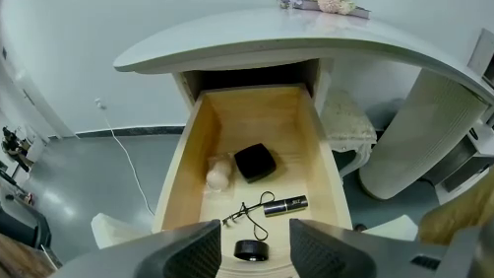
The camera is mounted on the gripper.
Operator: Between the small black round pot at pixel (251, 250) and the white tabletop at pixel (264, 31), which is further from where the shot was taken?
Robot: small black round pot
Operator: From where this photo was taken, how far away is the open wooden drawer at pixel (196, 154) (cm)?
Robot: 24.8
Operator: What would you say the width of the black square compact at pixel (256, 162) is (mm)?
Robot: 68
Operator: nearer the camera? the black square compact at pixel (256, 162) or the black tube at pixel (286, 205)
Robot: black tube
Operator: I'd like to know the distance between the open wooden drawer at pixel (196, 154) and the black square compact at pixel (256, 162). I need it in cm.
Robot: 11.1
